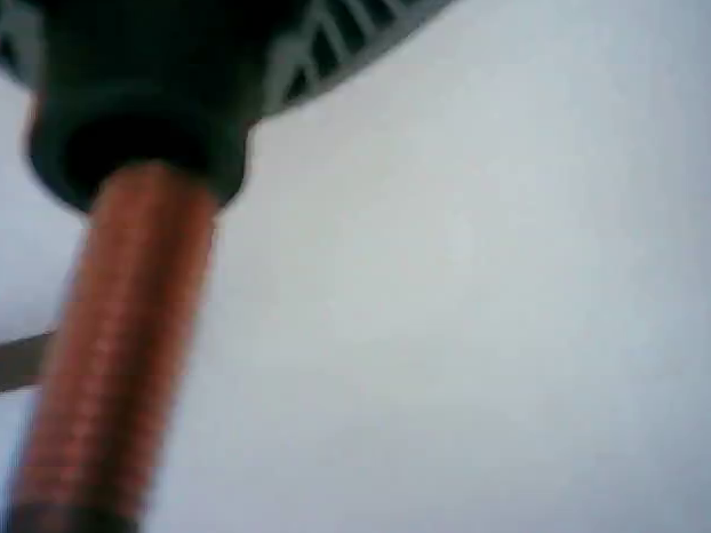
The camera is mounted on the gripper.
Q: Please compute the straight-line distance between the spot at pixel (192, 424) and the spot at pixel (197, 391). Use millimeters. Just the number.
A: 13
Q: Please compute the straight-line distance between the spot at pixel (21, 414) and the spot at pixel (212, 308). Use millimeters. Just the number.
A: 80
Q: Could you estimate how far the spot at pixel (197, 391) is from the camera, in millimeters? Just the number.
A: 209
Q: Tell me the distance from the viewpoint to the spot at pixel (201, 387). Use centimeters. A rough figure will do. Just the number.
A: 21
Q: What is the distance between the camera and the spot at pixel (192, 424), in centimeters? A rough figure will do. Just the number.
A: 20
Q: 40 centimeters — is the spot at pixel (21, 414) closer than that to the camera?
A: yep
